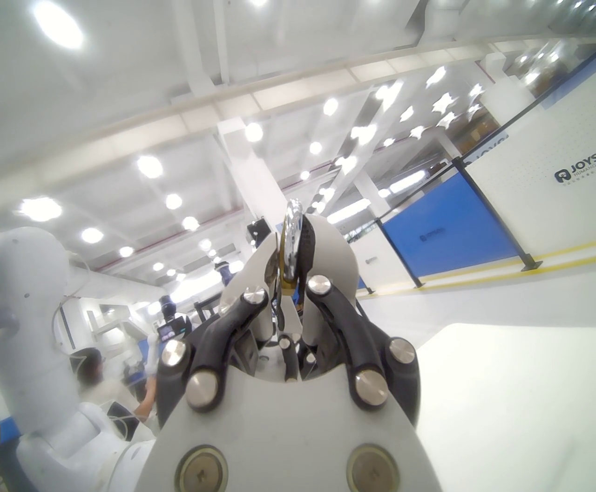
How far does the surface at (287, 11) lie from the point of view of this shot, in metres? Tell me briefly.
Around 3.81 meters.
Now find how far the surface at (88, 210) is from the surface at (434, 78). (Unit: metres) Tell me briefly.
Approximately 9.56 meters.
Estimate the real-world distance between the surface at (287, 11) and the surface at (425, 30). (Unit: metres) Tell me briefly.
roughly 4.20 meters
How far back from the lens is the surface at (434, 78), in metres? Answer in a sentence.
It's roughly 6.19 meters from the lens.
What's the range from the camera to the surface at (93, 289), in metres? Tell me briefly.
Estimated at 5.93 meters.
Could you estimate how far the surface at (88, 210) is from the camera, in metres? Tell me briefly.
About 4.72 meters from the camera.
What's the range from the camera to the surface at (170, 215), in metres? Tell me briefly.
Looks like 6.23 meters.
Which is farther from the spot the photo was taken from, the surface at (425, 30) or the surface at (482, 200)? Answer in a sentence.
The surface at (425, 30) is further away.
